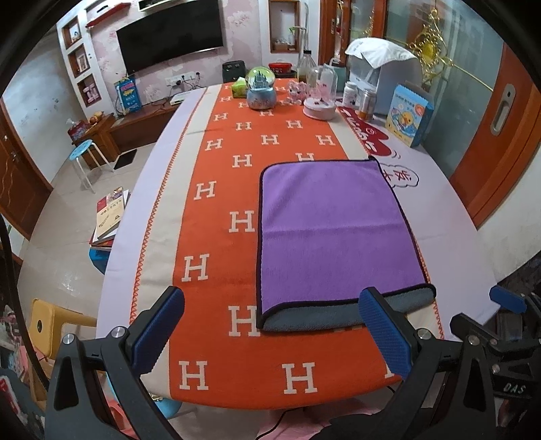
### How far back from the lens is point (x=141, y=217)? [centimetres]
~39.1 centimetres

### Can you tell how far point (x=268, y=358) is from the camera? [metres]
~0.248 metres

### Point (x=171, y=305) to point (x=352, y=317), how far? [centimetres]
~25.2 centimetres

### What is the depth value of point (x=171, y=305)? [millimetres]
~92 millimetres

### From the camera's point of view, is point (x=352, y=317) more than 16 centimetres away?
Yes

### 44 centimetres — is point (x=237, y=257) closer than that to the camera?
Yes

